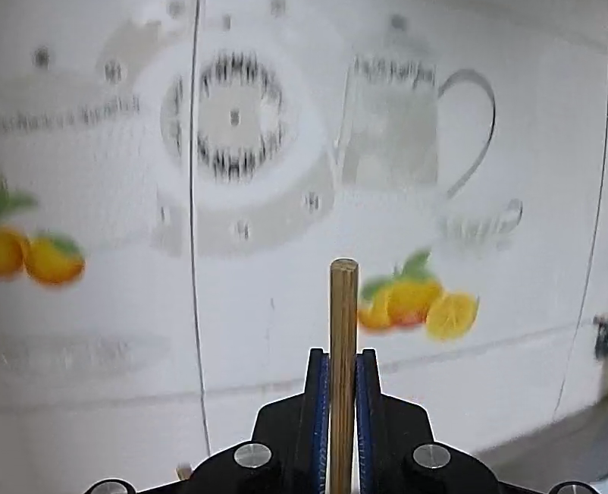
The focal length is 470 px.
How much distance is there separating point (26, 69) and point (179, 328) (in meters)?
0.166

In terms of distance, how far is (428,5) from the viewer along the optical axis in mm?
255

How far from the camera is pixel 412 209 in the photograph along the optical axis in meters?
0.286

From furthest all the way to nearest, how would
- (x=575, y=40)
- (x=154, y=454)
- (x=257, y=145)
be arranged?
(x=575, y=40), (x=154, y=454), (x=257, y=145)

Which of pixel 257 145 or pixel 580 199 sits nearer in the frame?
pixel 257 145

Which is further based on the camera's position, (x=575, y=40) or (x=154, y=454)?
(x=575, y=40)

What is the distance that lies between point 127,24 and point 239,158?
3.73 inches

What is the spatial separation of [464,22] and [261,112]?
14.6 centimetres

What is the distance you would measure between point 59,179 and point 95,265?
0.163 feet

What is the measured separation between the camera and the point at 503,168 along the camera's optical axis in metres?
0.301

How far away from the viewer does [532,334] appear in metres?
0.353

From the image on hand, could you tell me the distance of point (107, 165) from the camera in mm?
224

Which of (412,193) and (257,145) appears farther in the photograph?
(412,193)

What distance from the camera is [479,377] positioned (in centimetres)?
34.5

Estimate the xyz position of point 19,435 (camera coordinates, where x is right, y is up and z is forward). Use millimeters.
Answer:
(-184, -118, 240)

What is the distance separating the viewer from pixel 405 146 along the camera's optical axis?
0.898ft

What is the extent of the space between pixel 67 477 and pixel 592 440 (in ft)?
1.622

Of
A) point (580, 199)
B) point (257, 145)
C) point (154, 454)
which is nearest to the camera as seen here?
point (257, 145)

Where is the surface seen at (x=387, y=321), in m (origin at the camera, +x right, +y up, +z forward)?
(0.055, -0.049, 0.302)

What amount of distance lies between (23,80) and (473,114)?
0.885ft

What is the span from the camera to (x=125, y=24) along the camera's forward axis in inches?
8.18

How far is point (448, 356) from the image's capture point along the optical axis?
1.074ft

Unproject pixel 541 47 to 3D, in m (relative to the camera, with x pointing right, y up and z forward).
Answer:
(0.171, 0.147, 0.288)
